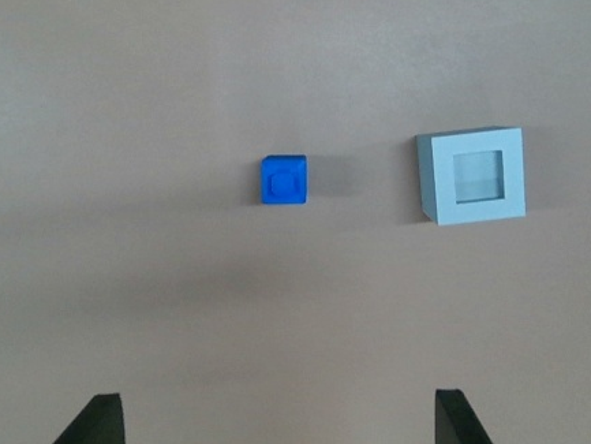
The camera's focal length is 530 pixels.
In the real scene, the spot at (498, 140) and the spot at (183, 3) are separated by 367 millimetres, point to point.
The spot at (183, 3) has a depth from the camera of 574 millimetres.
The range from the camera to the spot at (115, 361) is 661 millimetres.
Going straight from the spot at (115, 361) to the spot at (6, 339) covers 136 millimetres.
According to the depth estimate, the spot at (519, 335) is 637 millimetres from the camera.
